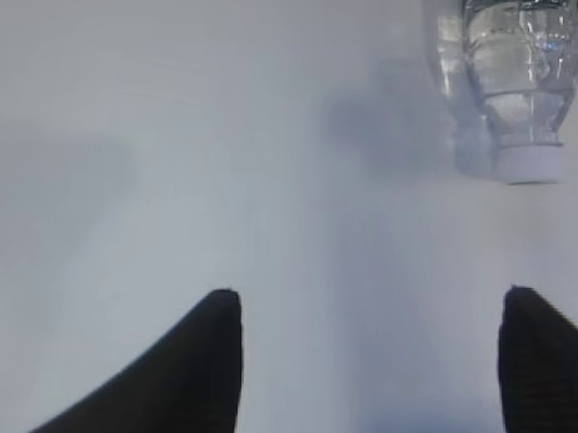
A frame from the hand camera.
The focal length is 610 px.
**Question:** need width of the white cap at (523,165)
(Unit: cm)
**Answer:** 1.9cm.

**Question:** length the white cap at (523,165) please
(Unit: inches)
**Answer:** 1.3in.

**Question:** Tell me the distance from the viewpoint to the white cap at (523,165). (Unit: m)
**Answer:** 0.306m.

